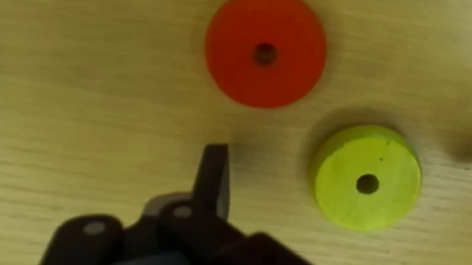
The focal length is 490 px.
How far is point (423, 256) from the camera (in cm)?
18.7
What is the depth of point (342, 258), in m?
0.185
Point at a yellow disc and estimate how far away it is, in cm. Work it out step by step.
Location: (365, 170)
Edges: (313, 188), (419, 167)
Apparent size = √((419 − 313)² + (188 − 167)²) = 108 px
Real size ≈ 3.5 cm
Depth = focal length × real size / apparent size = 490 × 3.5 / 108 = 15.9 cm
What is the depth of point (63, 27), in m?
0.152
